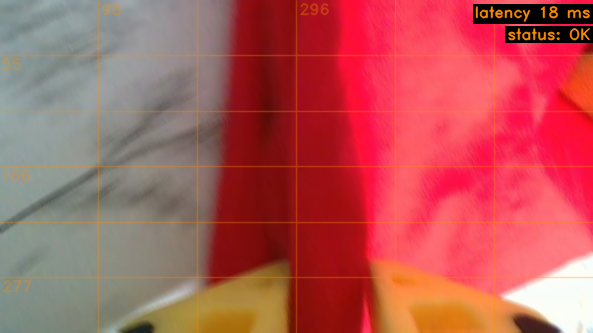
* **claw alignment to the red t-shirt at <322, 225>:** left: 0.2 cm; up: 1.4 cm
